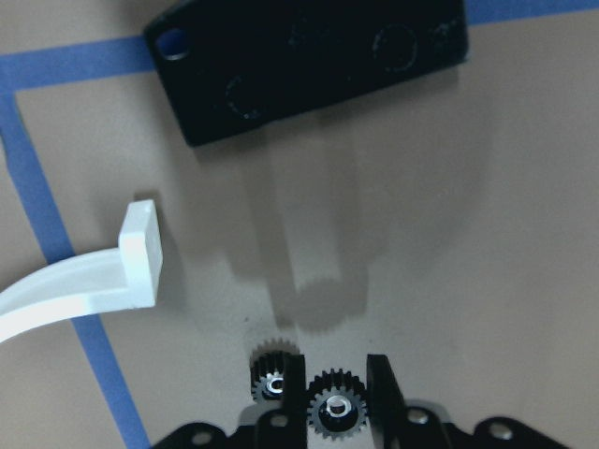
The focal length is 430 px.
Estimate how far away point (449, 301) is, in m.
0.18
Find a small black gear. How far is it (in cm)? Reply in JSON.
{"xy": [267, 369], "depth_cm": 17.1}
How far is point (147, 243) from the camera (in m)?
0.13
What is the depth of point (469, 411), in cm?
20.8
